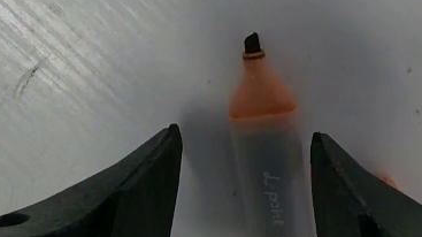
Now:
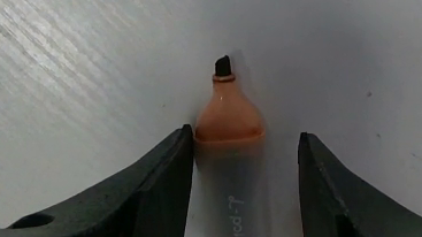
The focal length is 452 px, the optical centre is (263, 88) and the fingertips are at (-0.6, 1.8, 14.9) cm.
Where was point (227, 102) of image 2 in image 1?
[258, 79]
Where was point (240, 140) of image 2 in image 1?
[273, 116]
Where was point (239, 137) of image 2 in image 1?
[272, 113]
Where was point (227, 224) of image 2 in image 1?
[262, 200]
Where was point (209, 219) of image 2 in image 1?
[246, 193]
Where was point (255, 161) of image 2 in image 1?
[289, 137]
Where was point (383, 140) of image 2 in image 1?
out of view
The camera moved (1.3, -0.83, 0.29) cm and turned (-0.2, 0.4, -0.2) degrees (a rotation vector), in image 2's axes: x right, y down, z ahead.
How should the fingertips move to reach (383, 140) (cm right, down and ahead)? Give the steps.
Match in image 1: out of view, so can't triangulate
Depth by eye ≈ 16.0 cm
Right of the camera = (x - centre x) * depth / focal length = (383 - 263) * 16.0 / 452 = 4.2 cm
Down from the camera = (y - centre y) * depth / focal length = (140 - 88) * 16.0 / 452 = 1.8 cm
Offset = (right, down, depth) - fingertips = (4.2, 1.8, 16.0) - (-0.6, 1.8, 14.9) = (4.8, 0.0, 1.1) cm
Would the fingertips close on that exact spot? maybe
